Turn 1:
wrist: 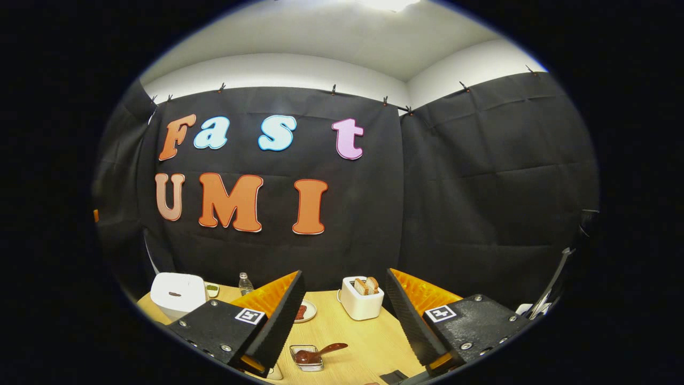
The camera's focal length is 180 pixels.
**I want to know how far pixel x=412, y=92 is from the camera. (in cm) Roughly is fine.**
175 cm

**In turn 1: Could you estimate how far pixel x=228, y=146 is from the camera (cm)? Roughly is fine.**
73 cm

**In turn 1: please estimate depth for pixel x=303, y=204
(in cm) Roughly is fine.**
83 cm

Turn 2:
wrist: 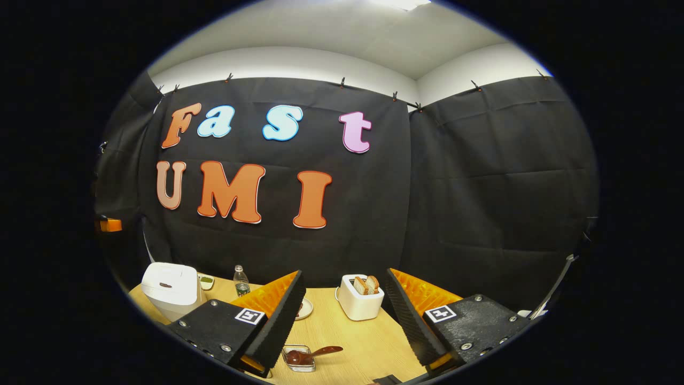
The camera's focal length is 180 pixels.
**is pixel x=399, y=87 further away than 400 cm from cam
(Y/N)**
N

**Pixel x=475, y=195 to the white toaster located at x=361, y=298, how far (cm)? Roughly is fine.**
68 cm

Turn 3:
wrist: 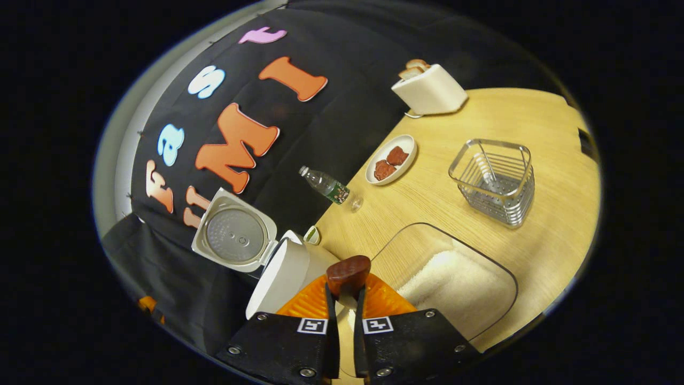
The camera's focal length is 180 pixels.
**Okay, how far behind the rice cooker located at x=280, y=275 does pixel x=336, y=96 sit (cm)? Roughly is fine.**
36 cm

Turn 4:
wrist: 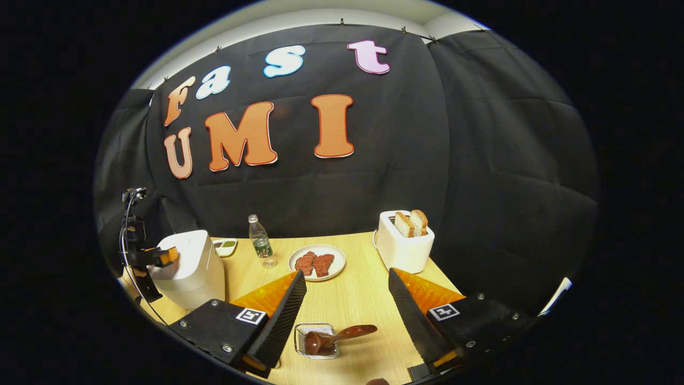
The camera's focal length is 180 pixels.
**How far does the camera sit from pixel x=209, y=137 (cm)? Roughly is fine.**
59 cm

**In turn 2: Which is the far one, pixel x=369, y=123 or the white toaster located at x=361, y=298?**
Pixel x=369, y=123

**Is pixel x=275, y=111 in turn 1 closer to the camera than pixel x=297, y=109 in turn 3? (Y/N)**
N

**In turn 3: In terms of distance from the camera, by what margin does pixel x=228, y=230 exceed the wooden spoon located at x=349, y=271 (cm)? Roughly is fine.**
32 cm

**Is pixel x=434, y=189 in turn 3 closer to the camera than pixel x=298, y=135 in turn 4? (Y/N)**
Y

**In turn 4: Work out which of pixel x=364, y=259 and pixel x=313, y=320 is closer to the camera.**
Pixel x=313, y=320

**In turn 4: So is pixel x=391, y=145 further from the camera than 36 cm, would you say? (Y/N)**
Y

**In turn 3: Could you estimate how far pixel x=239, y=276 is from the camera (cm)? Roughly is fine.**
74 cm

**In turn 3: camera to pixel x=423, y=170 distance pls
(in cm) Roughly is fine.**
40 cm

